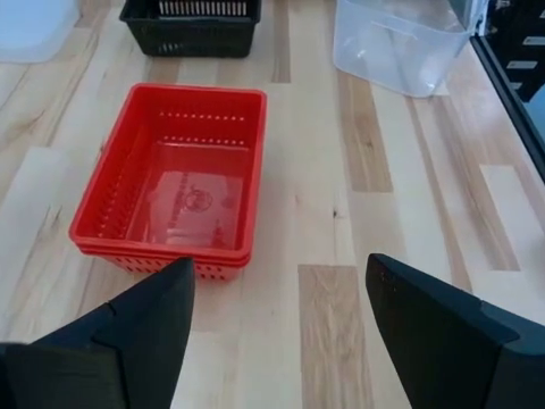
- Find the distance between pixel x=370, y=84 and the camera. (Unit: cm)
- Maybe 43.5 cm.
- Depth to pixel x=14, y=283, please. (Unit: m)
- Its depth is about 0.273 m.
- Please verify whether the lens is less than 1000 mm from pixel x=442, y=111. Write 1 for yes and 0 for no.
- 1
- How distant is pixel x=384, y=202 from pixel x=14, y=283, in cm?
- Roughly 31.7 cm in a straight line.
